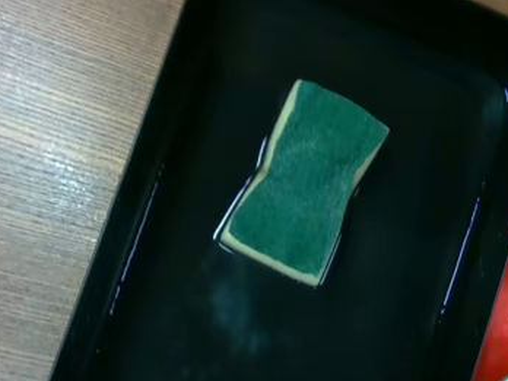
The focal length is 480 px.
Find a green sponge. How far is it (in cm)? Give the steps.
Pixel: (304, 180)
Endpoints: (268, 264), (347, 100)
Span in pixels = sqrt((347 - 268)**2 + (264 - 100)**2) = 182 px
Physical span ~ 8.9 cm
Distance = focal length * physical span / span in pixels = 480 * 8.9 / 182 = 23.5 cm
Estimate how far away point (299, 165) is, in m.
0.23
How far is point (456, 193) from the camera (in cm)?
27.1
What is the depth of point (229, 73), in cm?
25.1
